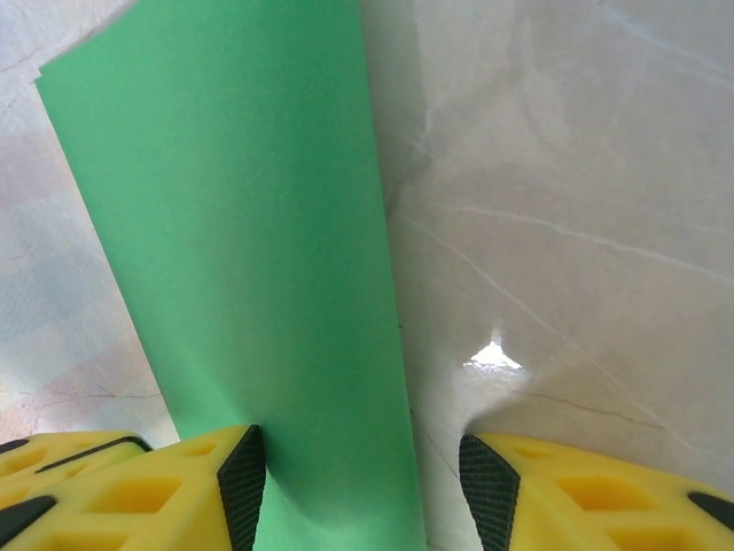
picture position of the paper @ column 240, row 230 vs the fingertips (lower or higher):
Higher.
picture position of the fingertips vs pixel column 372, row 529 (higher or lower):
Higher.
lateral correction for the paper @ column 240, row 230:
Left.
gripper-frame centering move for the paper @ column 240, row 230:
Left 0.024m, up 0.044m.
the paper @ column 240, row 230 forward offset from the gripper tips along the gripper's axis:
0.010m.
